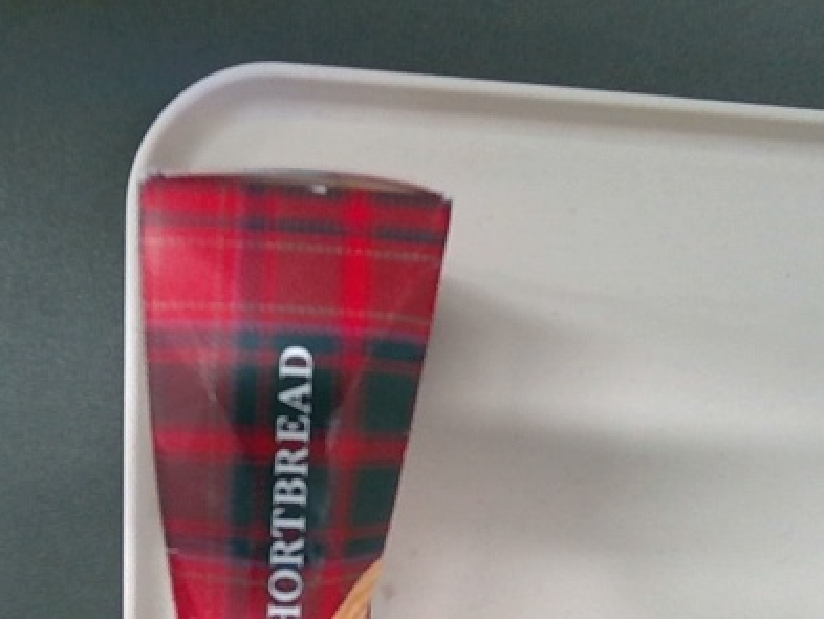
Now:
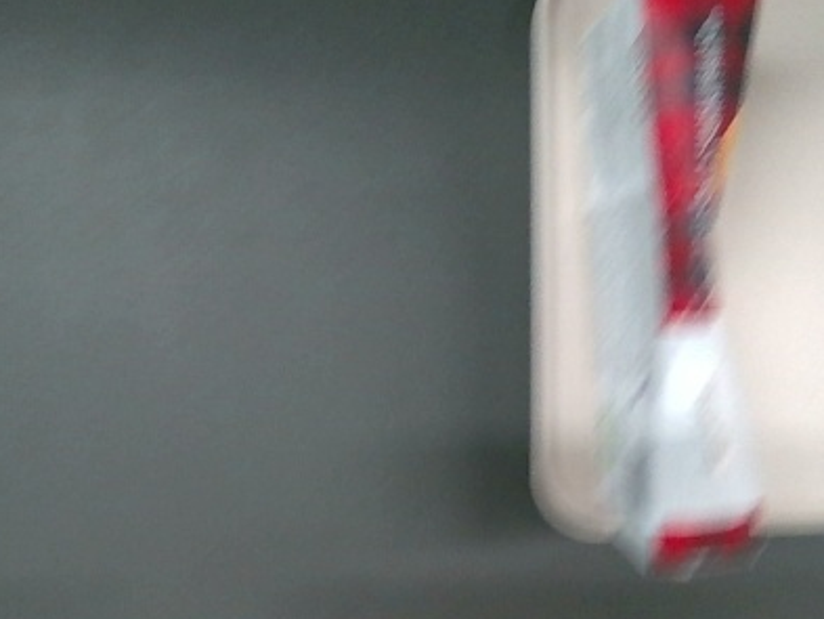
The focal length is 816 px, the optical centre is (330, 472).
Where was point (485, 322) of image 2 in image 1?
out of view
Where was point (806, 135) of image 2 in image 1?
[591, 446]
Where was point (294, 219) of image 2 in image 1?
out of view
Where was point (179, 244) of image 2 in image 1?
out of view
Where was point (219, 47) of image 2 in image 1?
out of view
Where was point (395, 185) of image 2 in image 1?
out of view
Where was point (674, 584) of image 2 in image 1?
out of view
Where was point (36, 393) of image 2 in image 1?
out of view
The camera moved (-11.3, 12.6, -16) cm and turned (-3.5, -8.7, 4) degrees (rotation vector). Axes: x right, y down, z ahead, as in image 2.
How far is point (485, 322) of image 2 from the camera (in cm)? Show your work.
In image 1: out of view, so can't triangulate
Depth ≈ 38.9 cm
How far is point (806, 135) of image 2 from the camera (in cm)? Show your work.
In image 1: (591, 446)
Lens distortion: small
With the camera's turn undone = (591, 446) rotated by (3.5, 8.7, -4) degrees = (733, 369)
Disparity in y = 369 - 135 = 234 px
Pixels from centre = 369 - 472 = -103 px
Depth = (focal length · move down - pixels from centre · move ahead) / disparity = (816 · 12.6 - (-103) · (-16)) / 234 = (10281.6 - 1648) / 234 = 8633.6 / 234 = 36.9 cm
